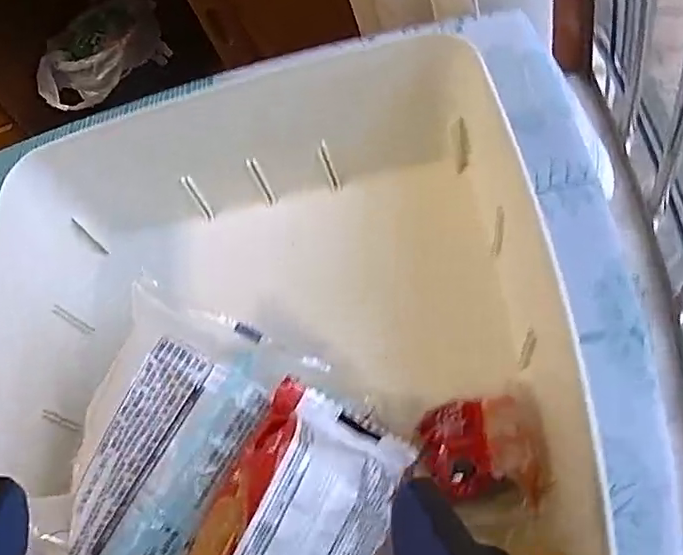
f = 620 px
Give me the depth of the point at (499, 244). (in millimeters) Measured from the camera, the point at (499, 244) is 290 mm away.
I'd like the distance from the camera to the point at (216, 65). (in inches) The range from the camera to the point at (216, 65) is 55.5 in.
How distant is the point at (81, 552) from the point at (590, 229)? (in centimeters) distance from the point at (590, 229) to the point at (81, 552) is roughly 28.3 cm
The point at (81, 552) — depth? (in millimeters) The point at (81, 552) appears at a camera distance of 210 mm.
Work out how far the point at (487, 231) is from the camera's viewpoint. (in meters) Relative to the camera, the point at (487, 231) sits at a depth of 0.305 m.
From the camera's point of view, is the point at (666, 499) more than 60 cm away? no
